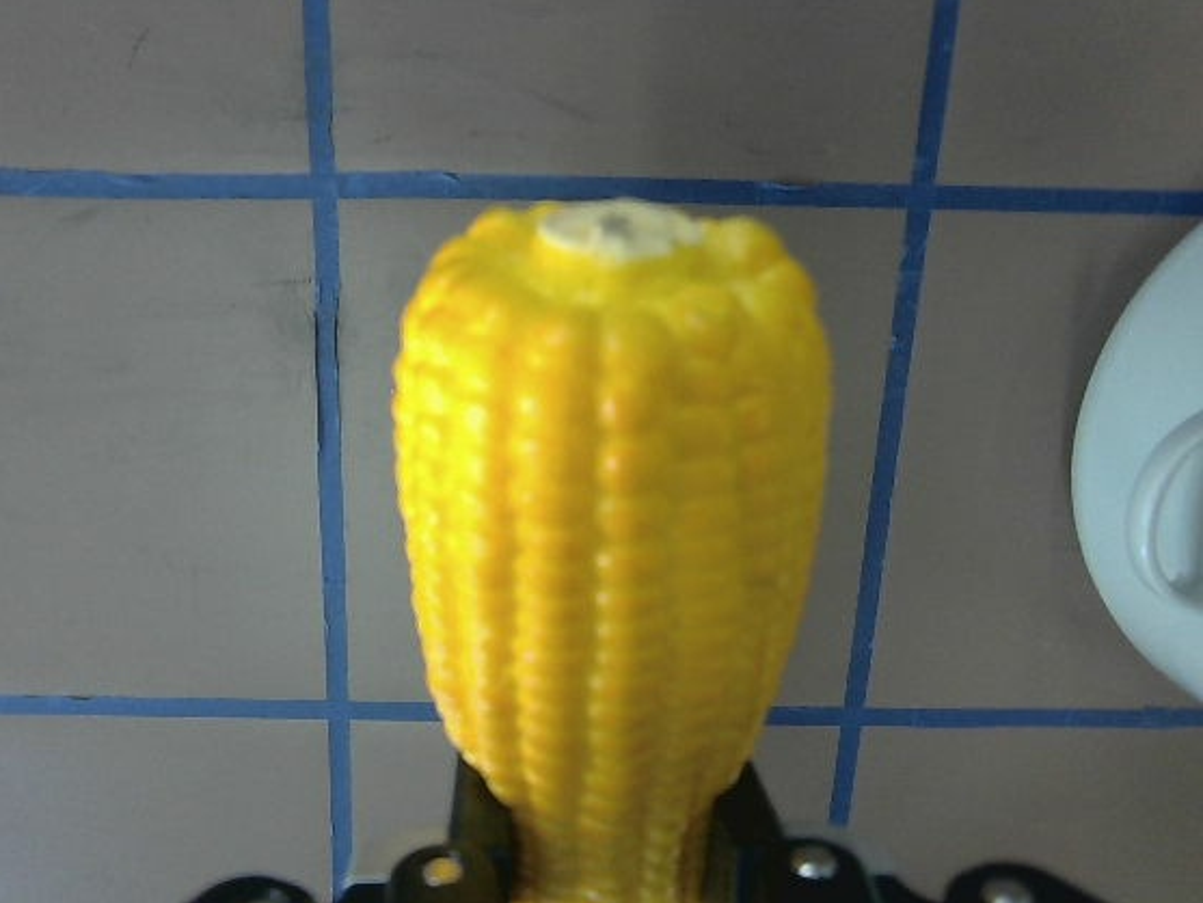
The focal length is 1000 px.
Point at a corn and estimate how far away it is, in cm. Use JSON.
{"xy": [610, 409], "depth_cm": 10.4}
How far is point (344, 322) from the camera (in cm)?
41.6
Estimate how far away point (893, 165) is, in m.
0.401
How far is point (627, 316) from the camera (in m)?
0.106
